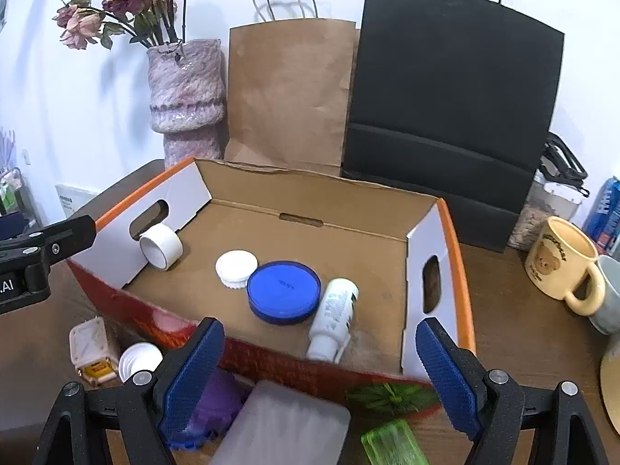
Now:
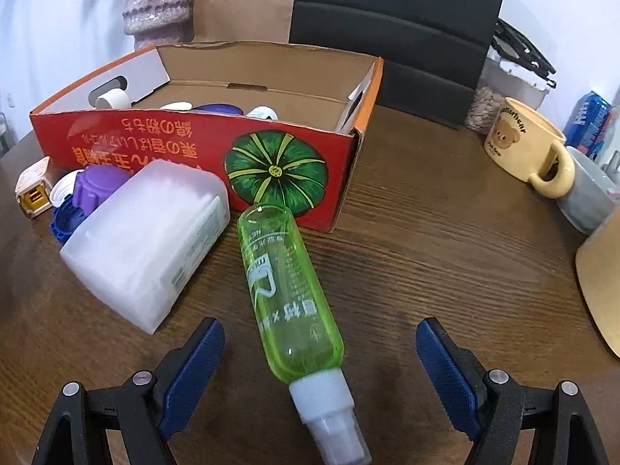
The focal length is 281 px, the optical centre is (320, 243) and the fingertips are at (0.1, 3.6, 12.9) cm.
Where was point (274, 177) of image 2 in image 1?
[392, 398]
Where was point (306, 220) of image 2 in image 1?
[411, 416]
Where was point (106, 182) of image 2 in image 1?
[212, 398]
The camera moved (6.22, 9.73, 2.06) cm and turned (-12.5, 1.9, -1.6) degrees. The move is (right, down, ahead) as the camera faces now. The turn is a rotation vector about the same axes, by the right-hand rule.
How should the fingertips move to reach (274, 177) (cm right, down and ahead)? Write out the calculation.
Same point in image 1: (392, 398)
Lens distortion: too large to triangulate
Estimated depth ≈ 14.5 cm
Right of the camera = (x − centre x) × depth / focal length = (274 − 320) × 14.5 / 281 = -2.4 cm
Down from the camera = (y − centre y) × depth / focal length = (177 − 243) × 14.5 / 281 = -3.4 cm
From the fingertips = (right, down, depth) − fingertips = (-2.4, -3.4, 14.5) − (0.1, 3.6, 12.9) = (-2.5, -7.0, 1.6) cm
Would closing now pinch that exact spot? no
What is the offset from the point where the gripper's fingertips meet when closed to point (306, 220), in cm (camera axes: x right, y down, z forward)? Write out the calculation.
Same point in image 1: (411, 416)
Lens distortion: too large to triangulate
Estimated depth ≈ 16.5 cm
Right of the camera = (x − centre x) × depth / focal length = (306 − 320) × 16.5 / 281 = -0.8 cm
Down from the camera = (y − centre y) × depth / focal length = (220 − 243) × 16.5 / 281 = -1.4 cm
From the fingertips = (right, down, depth) − fingertips = (-0.8, -1.4, 16.5) − (0.1, 3.6, 12.9) = (-0.9, -5.0, 3.6) cm
Would closing now pinch that exact spot? no
